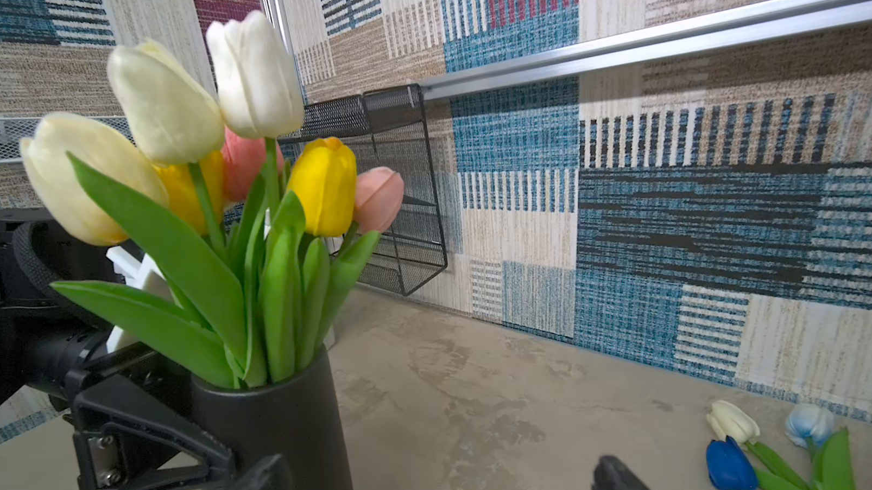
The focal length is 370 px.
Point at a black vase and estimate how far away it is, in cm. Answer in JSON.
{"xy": [284, 417], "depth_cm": 18.7}
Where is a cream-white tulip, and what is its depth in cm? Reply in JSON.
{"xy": [259, 87], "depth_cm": 14.4}
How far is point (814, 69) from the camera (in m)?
0.356
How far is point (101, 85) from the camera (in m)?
0.604
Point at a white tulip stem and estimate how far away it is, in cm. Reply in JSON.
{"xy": [215, 234], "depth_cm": 16.4}
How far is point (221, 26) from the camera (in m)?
0.143
